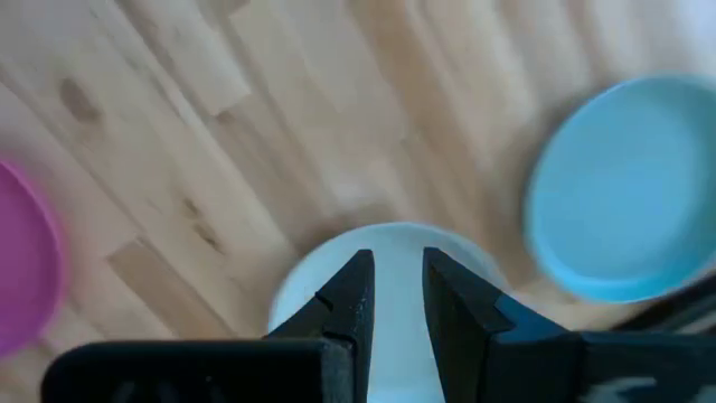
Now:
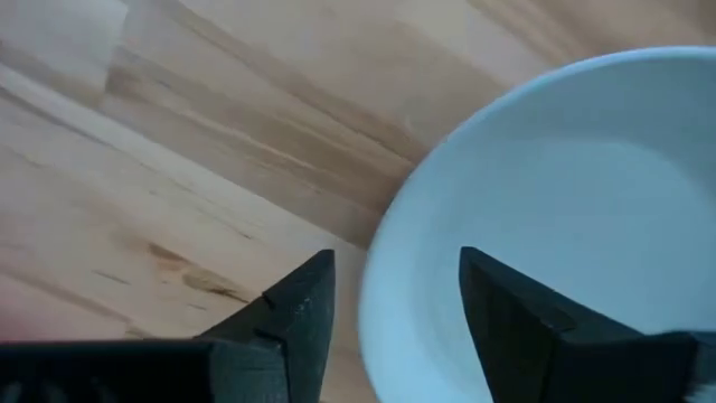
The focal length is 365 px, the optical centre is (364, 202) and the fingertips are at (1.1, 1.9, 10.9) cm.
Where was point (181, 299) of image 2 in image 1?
[185, 236]
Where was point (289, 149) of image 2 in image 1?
[290, 188]
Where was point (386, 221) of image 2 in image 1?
[320, 248]
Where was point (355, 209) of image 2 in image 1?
[305, 233]
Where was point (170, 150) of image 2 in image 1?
[229, 159]
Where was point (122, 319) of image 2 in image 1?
[139, 228]
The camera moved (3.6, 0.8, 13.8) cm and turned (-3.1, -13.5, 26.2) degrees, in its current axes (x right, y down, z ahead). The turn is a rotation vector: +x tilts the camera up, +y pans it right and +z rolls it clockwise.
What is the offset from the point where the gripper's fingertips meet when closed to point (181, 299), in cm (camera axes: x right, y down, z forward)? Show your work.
Same point in image 1: (185, 236)
Lens distortion: small
With the camera's turn undone = (185, 236) rotated by (3.1, 13.5, -26.2) degrees = (306, 266)
Disparity in x = 306 − 181 = 125 px
Pixels from centre = 306 − 364 = -58 px
Depth = (focal length × move right − pixels from centre × move ahead) / disparity = (365 × 3.6 − (-58) × 13.8) / 125 = (1314 − (-800.4)) / 125 = 2114.4 / 125 = 16.9 cm
Right of the camera = (x − centre x) × depth / focal length = (181 − 364) × 16.9 / 365 = -8.5 cm
Down from the camera = (y − centre y) × depth / focal length = (299 − 202) × 16.9 / 365 = 4.5 cm
From the fingertips = (right, down, depth) − fingertips = (-8.5, 4.5, 16.9) − (1.1, 1.9, 10.9) = (-9.6, 2.6, 6.0) cm
Would closing now pinch that exact spot? no
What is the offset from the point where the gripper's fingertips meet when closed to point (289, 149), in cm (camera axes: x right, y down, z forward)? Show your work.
Same point in image 1: (290, 188)
Lens distortion: small
With the camera's turn undone = (290, 188) rotated by (3.1, 13.5, -26.2) degrees = (371, 184)
Disparity in x = 371 − 289 = 82 px
Pixels from centre = 371 − 364 = 7 px
Depth = (focal length × move right − pixels from centre × move ahead) / disparity = (365 × 3.6 − 7 × 13.8) / 82 = (1314 − 96.6) / 82 = 1217.4 / 82 = 14.8 cm
Right of the camera = (x − centre x) × depth / focal length = (289 − 364) × 14.8 / 365 = -3.0 cm
Down from the camera = (y − centre y) × depth / focal length = (149 − 202) × 14.8 / 365 = -2.1 cm
From the fingertips = (right, down, depth) − fingertips = (-3.0, -2.1, 14.8) − (1.1, 1.9, 10.9) = (-4.1, -4.0, 3.9) cm
Would closing now pinch that exact spot? no
